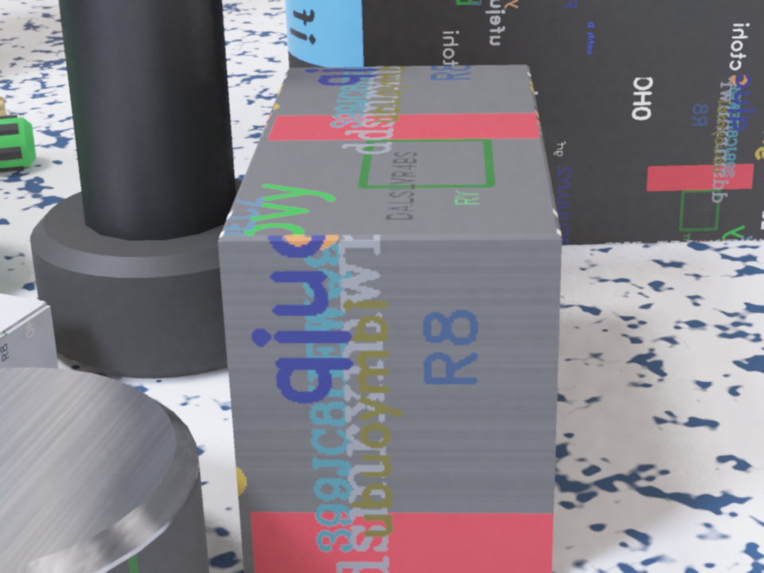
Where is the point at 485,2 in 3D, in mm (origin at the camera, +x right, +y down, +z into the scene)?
(31, -84, 414)

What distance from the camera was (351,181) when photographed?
0.283 metres

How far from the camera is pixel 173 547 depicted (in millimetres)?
255

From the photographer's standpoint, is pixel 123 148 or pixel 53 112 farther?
pixel 53 112

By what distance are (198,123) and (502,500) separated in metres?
0.138

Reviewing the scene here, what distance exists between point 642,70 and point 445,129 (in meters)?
0.131

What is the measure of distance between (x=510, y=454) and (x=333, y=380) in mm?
38

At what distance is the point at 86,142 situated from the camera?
0.362 m

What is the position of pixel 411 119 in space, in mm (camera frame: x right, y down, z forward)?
(7, -38, 320)

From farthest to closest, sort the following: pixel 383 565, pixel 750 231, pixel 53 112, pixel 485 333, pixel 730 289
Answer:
pixel 53 112
pixel 750 231
pixel 730 289
pixel 383 565
pixel 485 333

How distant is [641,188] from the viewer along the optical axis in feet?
1.438

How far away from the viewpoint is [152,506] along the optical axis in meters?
0.251

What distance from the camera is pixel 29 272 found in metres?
0.438

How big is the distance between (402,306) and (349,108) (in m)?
0.083

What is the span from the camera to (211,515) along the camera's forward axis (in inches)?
12.18

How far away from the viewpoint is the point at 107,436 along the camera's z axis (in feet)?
0.894
